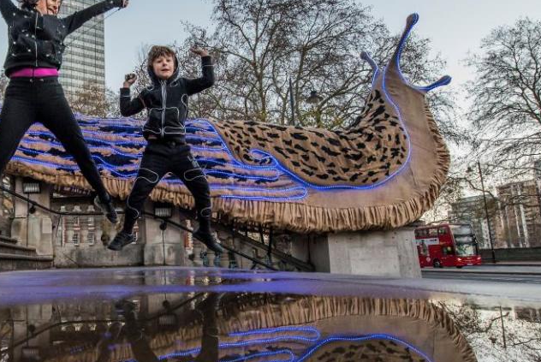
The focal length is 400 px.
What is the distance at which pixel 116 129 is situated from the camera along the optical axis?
8.06 meters

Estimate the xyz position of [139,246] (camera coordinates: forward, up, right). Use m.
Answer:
(9.18, -1.56, -3.09)

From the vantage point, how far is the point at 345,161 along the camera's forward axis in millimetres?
8332

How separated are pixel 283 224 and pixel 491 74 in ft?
58.6

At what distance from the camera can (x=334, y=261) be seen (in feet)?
27.1

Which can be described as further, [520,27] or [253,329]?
[520,27]

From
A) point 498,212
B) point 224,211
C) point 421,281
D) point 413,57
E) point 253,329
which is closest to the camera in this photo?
point 253,329

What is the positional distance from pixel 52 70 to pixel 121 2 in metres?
0.79

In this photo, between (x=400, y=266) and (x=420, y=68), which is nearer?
(x=400, y=266)

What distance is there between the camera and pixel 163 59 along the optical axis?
11.4 ft

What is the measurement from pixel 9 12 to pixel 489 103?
22.3m

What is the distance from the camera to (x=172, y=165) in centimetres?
348

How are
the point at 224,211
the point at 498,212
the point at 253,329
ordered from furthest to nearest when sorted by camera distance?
1. the point at 498,212
2. the point at 224,211
3. the point at 253,329

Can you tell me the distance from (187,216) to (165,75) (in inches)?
225

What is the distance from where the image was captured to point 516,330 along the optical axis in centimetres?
132

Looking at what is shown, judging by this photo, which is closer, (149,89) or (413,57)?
(149,89)

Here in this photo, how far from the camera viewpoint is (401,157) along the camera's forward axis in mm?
8459

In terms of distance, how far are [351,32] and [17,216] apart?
13809 mm

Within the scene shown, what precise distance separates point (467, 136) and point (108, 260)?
16814mm

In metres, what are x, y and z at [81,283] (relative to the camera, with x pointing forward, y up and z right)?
(3.09, -0.83, -1.53)

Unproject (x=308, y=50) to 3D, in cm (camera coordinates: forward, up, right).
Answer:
(1707, 524, 147)

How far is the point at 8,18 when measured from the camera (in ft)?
8.71

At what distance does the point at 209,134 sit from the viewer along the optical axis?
8226mm
